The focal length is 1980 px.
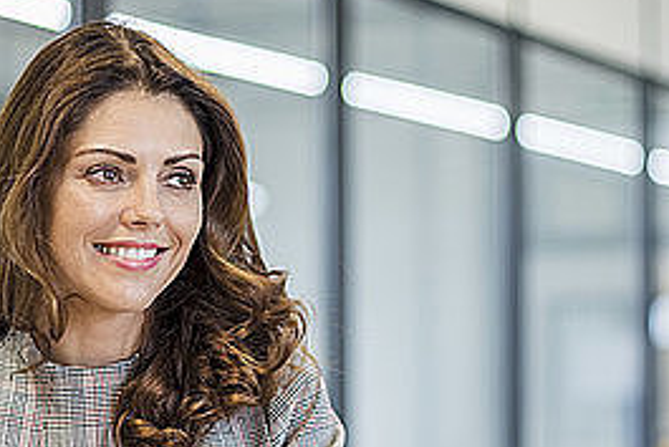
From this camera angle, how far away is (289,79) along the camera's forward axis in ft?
15.4

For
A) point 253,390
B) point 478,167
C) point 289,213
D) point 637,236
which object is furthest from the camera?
point 637,236

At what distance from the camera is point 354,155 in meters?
4.96

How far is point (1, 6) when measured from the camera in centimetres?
382

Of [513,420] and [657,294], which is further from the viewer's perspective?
[657,294]

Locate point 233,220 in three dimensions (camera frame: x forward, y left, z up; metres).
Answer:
(2.05, 0.10, 0.00)

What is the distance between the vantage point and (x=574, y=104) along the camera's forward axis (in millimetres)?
6158

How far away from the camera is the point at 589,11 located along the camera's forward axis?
6.21m

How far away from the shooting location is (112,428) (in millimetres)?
1921

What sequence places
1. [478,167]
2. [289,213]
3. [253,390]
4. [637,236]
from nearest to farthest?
[253,390] < [289,213] < [478,167] < [637,236]

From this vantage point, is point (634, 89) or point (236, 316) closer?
point (236, 316)

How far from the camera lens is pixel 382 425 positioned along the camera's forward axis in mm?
5045

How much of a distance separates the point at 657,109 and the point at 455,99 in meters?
1.49

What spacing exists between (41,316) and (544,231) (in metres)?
4.10

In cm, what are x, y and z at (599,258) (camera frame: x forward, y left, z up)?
(629, -84, -11)

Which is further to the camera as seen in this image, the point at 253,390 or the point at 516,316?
the point at 516,316

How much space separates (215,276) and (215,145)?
0.45 ft

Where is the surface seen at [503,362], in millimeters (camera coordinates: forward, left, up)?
(5687, -487, -399)

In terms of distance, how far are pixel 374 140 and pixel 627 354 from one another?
1808 mm

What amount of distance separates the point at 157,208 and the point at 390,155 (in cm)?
324

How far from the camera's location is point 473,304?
18.2 ft

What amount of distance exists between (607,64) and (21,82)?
452 cm

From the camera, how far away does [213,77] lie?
4.48 metres
